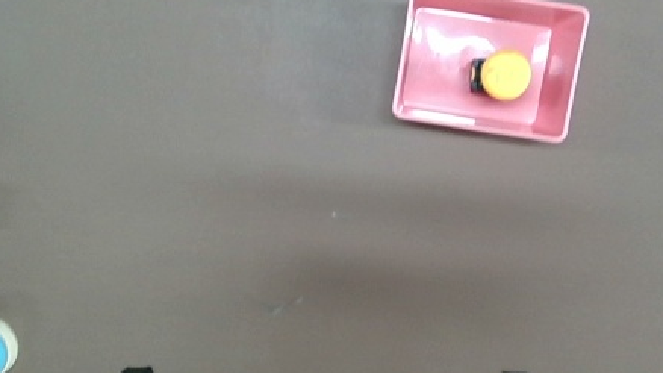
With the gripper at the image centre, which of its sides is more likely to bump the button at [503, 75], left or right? Right
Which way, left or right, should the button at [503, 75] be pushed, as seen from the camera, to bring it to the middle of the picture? Left
